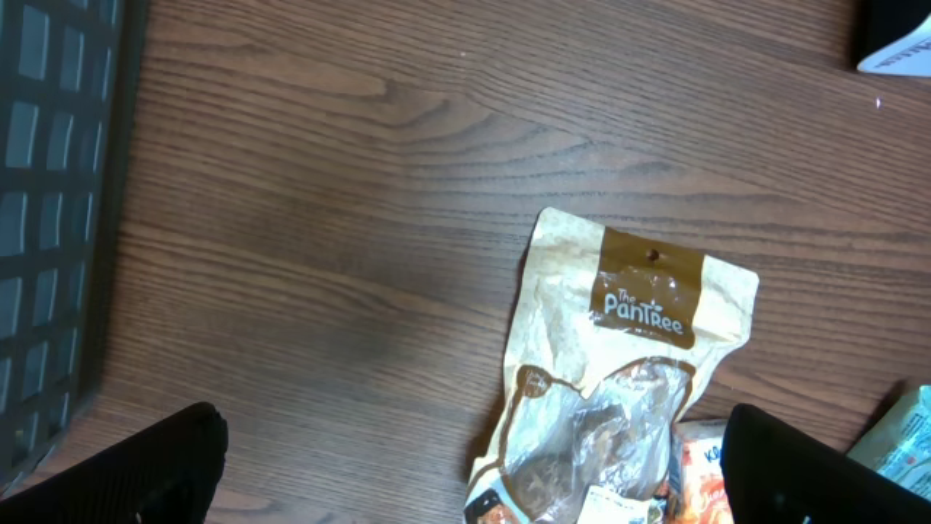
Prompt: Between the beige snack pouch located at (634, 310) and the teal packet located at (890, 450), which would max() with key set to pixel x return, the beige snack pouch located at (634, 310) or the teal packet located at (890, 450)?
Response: the teal packet

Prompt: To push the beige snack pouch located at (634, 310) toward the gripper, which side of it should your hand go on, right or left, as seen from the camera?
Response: right

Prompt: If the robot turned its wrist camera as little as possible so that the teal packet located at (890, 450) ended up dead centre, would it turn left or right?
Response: right

